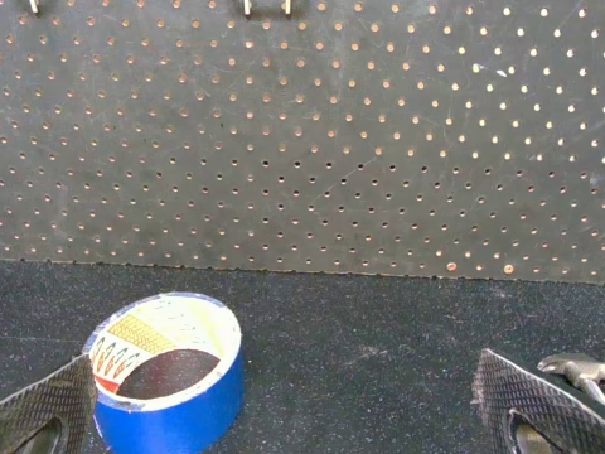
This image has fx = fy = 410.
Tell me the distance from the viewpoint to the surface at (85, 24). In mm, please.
That's 292 mm.
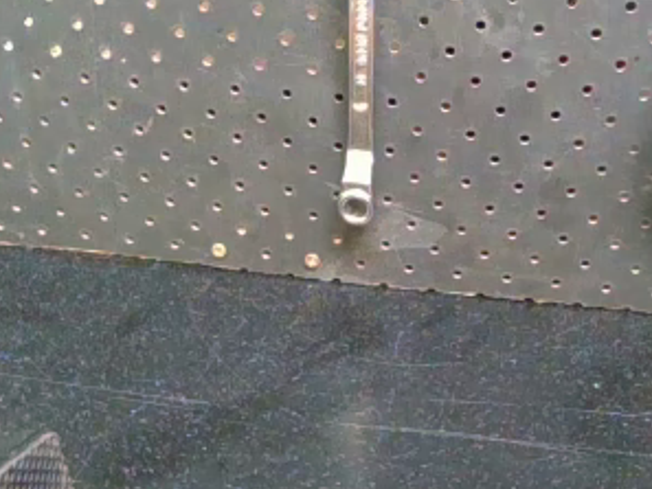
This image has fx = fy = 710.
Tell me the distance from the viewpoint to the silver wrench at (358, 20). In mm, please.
That's 316 mm.
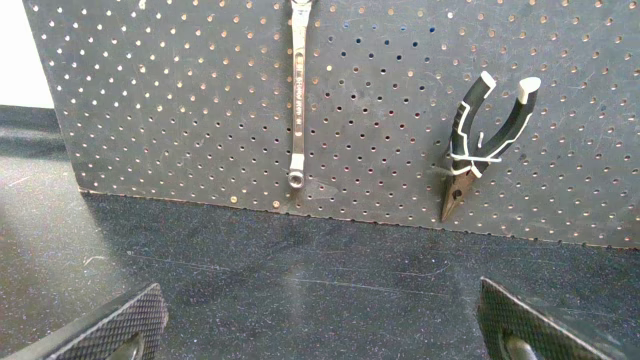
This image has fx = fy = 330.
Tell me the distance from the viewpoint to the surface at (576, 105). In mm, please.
That's 300 mm.
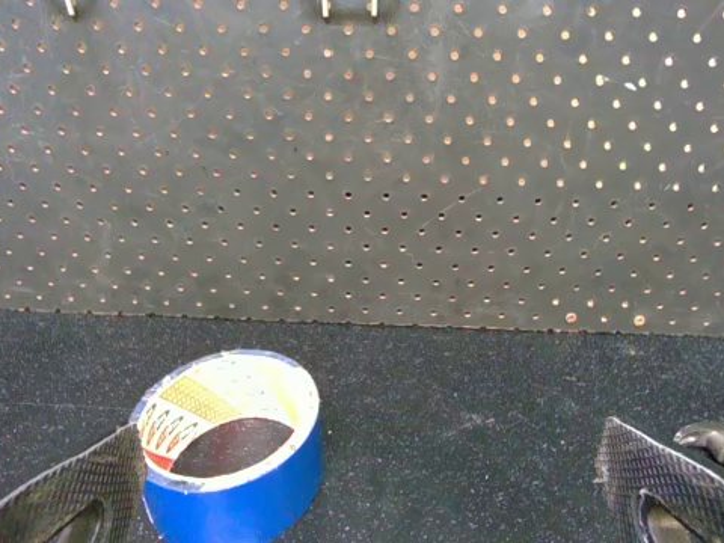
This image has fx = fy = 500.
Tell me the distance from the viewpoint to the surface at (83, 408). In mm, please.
That's 307 mm.
